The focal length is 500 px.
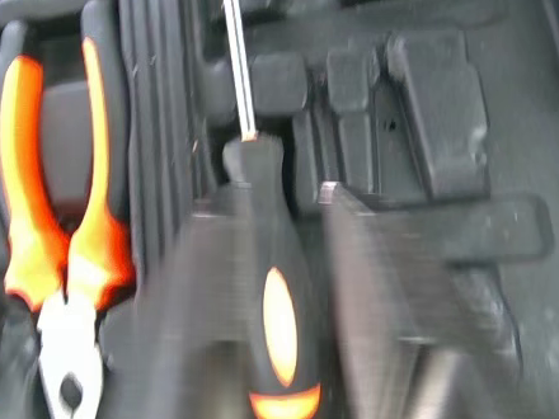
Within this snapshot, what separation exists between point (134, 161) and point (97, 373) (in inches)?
2.56

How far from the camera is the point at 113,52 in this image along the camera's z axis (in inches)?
6.21

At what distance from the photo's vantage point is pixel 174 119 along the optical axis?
0.500ft

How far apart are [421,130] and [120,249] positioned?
97mm

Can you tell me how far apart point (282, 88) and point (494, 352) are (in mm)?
98

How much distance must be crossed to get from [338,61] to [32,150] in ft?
0.349

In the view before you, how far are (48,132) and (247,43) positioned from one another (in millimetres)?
75

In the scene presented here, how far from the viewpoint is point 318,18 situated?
16.3cm

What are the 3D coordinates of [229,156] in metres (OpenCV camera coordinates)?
(-0.015, -0.016, 0.148)

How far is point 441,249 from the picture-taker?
0.149 metres

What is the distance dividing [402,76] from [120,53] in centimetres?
9.0

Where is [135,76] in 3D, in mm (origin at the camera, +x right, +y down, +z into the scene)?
(-46, -42, 154)

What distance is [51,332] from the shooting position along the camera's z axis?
155 millimetres

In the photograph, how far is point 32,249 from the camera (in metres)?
0.156

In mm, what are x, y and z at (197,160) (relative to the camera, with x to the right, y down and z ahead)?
(-25, -15, 152)

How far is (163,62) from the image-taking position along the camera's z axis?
154mm

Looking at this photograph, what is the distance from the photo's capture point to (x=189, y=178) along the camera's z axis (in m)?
0.149

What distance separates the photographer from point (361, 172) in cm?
14.7
